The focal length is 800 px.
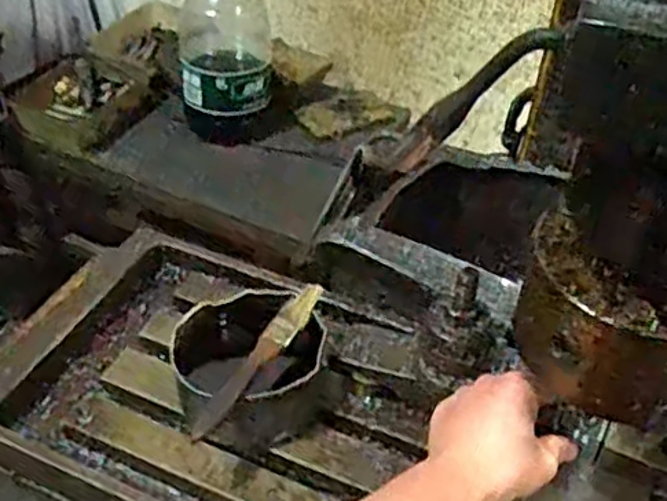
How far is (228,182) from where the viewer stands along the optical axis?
160.7 centimetres

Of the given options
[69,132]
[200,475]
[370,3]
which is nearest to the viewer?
[200,475]

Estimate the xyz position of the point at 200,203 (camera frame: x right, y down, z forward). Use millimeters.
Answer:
(-264, -94, 1581)

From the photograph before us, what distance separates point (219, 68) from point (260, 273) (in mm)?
883

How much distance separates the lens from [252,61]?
5.076 feet

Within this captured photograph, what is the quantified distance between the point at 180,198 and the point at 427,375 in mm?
1111

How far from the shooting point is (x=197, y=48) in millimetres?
1554

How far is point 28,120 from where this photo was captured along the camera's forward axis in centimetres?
163.5

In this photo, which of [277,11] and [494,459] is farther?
[277,11]

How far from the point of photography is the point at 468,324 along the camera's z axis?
53.4cm

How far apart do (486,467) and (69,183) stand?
1274 millimetres

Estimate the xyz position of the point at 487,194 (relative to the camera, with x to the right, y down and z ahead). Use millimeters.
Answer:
(163, -59, 844)

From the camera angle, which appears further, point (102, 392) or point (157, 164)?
point (157, 164)

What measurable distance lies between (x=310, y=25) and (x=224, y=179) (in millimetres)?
490

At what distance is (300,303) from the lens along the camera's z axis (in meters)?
0.58

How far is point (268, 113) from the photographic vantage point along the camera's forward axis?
159.6 centimetres

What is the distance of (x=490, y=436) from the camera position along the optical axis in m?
0.47

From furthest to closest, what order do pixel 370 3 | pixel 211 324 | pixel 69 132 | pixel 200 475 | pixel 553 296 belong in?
1. pixel 370 3
2. pixel 69 132
3. pixel 211 324
4. pixel 200 475
5. pixel 553 296

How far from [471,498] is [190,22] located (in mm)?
1274

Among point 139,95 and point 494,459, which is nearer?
point 494,459

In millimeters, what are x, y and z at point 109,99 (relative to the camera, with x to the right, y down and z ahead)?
(-455, -306, 1619)

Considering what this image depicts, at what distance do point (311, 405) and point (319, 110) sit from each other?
112.2 centimetres

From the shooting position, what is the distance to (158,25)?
6.249 feet
